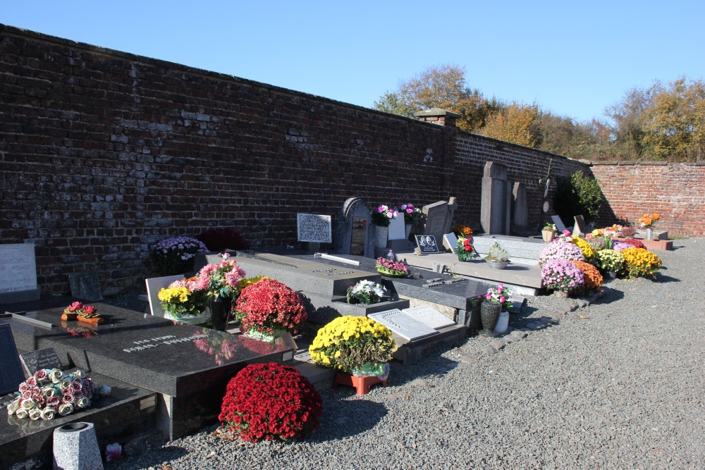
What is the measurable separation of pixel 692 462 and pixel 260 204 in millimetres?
7413

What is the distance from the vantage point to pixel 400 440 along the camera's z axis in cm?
366

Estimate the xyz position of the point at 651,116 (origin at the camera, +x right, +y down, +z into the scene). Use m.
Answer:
(16.62, -6.59, 31.06)

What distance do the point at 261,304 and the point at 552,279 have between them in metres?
5.21

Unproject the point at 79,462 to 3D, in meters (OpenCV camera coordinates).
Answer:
(-1.41, 1.18, 2.88)

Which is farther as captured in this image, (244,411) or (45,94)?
(45,94)

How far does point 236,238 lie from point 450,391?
4.79m

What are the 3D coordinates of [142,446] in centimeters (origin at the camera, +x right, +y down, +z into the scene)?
(-128, 128, 339)

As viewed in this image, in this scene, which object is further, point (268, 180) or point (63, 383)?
point (268, 180)

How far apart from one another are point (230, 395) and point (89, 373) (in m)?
1.09

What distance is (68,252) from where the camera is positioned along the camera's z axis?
7105mm

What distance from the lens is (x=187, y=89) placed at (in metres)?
8.37

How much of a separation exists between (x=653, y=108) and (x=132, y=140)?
3085 cm

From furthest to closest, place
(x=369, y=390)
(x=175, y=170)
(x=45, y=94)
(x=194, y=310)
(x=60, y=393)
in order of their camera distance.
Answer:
(x=175, y=170) → (x=45, y=94) → (x=194, y=310) → (x=369, y=390) → (x=60, y=393)

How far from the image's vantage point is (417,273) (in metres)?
7.65

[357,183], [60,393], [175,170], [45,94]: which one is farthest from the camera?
[357,183]

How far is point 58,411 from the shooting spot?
3.15 m

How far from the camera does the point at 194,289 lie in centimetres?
544

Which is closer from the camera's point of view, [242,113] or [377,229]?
[242,113]

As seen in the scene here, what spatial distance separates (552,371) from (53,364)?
13.8 feet

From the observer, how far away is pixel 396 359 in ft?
17.5

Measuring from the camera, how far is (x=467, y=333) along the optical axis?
648 cm

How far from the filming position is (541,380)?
500 centimetres
